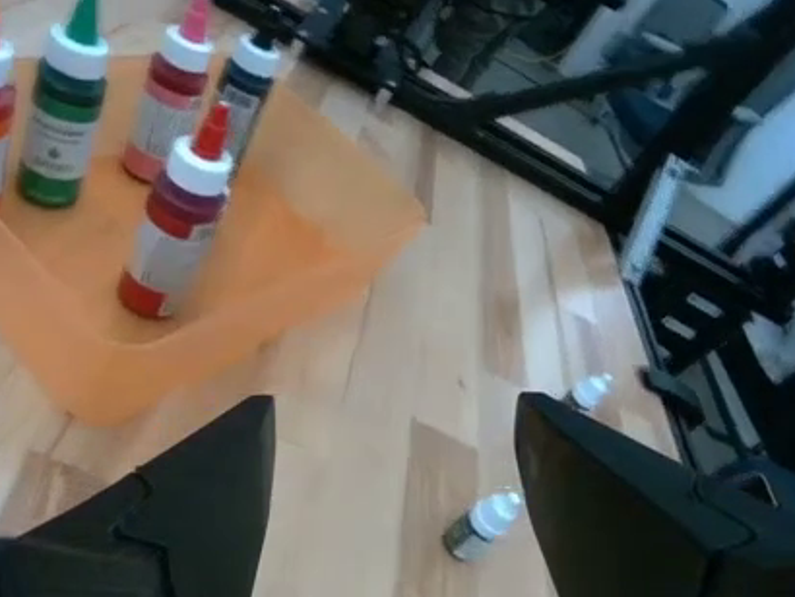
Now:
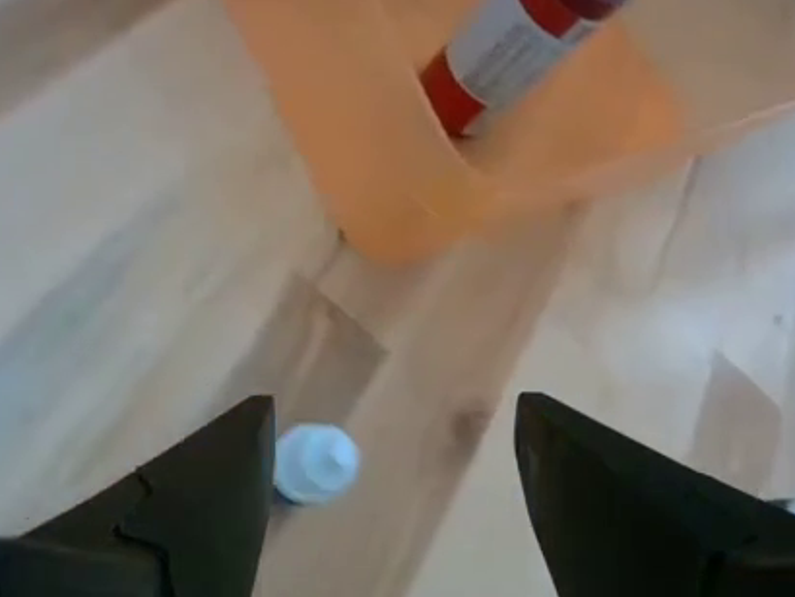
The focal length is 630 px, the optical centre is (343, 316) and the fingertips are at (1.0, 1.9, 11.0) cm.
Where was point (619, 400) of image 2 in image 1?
[333, 478]
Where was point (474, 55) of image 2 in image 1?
[142, 262]
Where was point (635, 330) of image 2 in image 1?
[337, 423]
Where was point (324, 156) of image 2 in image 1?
[37, 359]
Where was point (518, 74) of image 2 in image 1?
[174, 267]
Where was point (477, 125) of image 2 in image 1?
[167, 306]
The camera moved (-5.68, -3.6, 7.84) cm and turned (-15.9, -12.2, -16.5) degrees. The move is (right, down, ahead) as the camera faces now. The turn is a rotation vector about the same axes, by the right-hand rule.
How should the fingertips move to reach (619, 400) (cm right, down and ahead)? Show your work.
Same point in image 1: (333, 478)
Lens distortion: small
Corrected for the turn = (333, 478) rotated by (15.9, 12.2, 16.5) degrees = (446, 312)
Disparity in x = 446 - 619 = -173 px
Pixels from centre = 446 - 343 = 103 px
Depth = (focal length × move right - pixels from centre × move ahead) / disparity = (630 × (-5.68) - 103 × 7.84) / (-173) = (-3578.4 - 807.52) / (-173) = -4385.92 / (-173) = 25.4 cm
Right of the camera = (x - centre x) × depth / focal length = (619 - 343) × 25.4 / 630 = 11.1 cm
Down from the camera = (y - centre y) × depth / focal length = (400 - 316) × 25.4 / 630 = 3.4 cm
Offset = (right, down, depth) - fingertips = (11.1, 3.4, 25.4) - (1.0, 1.9, 11.0) = (10.1, 1.5, 14.4) cm
Is that point where the fingertips would close? no
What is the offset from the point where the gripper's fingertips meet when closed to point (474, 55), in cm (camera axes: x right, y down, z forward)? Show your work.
Same point in image 1: (142, 262)
Lens distortion: small
Corrected for the turn = (142, 262) rotated by (15.9, 12.2, 16.5) degrees = (322, 46)
Disparity in x = 322 - 474 = -152 px
Pixels from centre = 322 - 343 = -21 px
Depth = (focal length × move right - pixels from centre × move ahead) / disparity = (630 × (-5.68) - (-21) × 7.84) / (-152) = (-3578.4 - (-164.64)) / (-152) = -3413.76 / (-152) = 22.5 cm
Right of the camera = (x - centre x) × depth / focal length = (474 - 343) × 22.5 / 630 = 4.7 cm
Down from the camera = (y - centre y) × depth / focal length = (55 - 316) × 22.5 / 630 = -9.3 cm
Offset = (right, down, depth) - fingertips = (4.7, -9.3, 22.5) - (1.0, 1.9, 11.0) = (3.7, -11.2, 11.5) cm
Is that point where the fingertips would close? no
